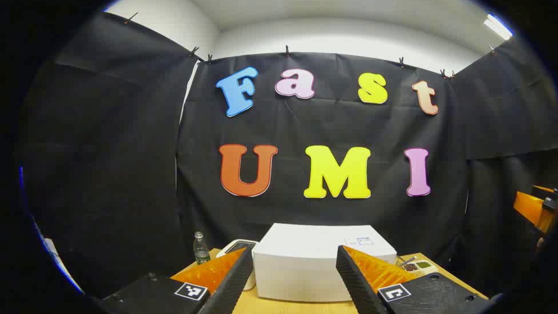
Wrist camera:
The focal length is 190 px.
Say the depth of the spot at (246, 40). A rough figure will do. Reply in plain English.
Answer: It's roughly 110 centimeters from the lens.
What's the camera depth reading for the white microwave oven located at (313, 268)? A rough figure will do. Reply in plain English.
Answer: Close to 37 centimeters.
In this image, is the small bottle located at (201, 247) over 100 centimeters away from the camera? True or false?
Answer: False
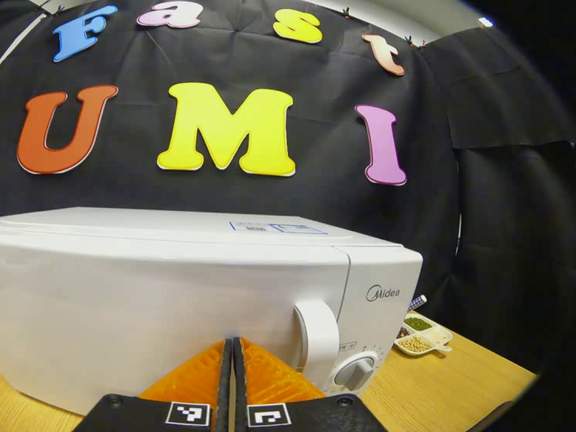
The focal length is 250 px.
Say the depth of the spot at (193, 239). A rough figure will do. Reply in plain English.
Answer: It's roughly 13 centimeters from the lens.
What's the camera depth reading for the white handle located at (319, 333)? A rough figure will do. Reply in plain English.
Answer: Close to 12 centimeters.
In this image, is the white microwave located at (149, 299) over 19 centimeters away from the camera? True or false?
Answer: False
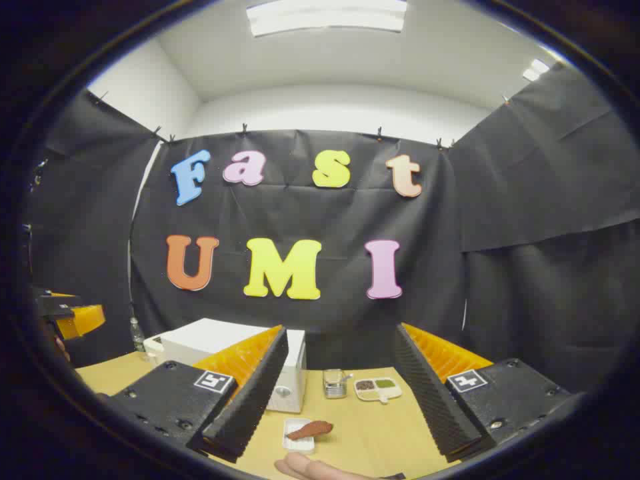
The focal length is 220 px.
Say the depth of the microwave oven located at (205, 340). A rough figure will do. Reply in plain English.
Answer: It's roughly 54 centimeters from the lens.
What's the camera depth reading for the two-part condiment dish located at (378, 388)? A rough figure will do. Reply in plain English.
Answer: Close to 57 centimeters.
In this image, is the metal cup located at (335, 384) over 130 centimeters away from the camera? True or false?
Answer: False
